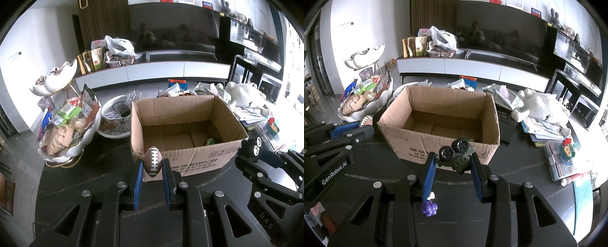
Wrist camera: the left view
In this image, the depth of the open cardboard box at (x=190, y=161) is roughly 212 mm.
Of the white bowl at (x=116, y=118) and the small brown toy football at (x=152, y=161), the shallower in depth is the small brown toy football.
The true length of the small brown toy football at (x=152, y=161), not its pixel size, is 32 mm.
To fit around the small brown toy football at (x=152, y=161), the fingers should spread 19 mm.
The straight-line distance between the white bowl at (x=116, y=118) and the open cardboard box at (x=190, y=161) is 263 mm.
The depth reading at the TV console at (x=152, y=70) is 1190 mm.
